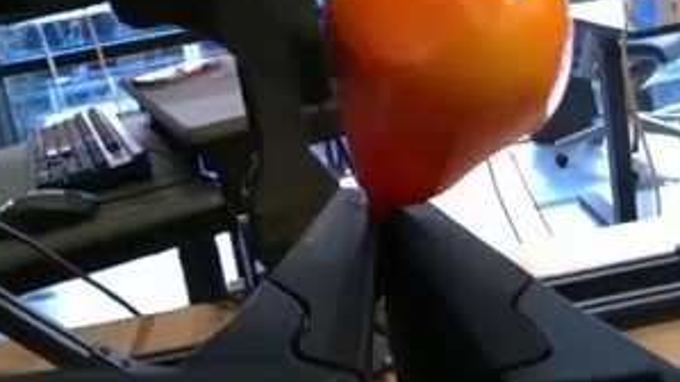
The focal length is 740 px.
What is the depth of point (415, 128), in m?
0.084
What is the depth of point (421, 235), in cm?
8.6
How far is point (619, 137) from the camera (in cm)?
267.6
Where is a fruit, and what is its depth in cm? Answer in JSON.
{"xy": [444, 51], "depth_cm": 8.0}
